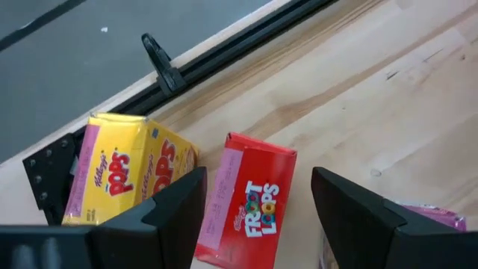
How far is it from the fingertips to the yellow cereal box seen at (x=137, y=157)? Approx. 81 millimeters
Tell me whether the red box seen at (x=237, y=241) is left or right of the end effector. Left
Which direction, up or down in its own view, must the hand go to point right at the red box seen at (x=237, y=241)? Down
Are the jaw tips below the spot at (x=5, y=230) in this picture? No
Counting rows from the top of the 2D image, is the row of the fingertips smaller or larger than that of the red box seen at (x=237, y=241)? Smaller
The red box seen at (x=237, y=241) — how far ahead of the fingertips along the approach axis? Approx. 8 millimeters
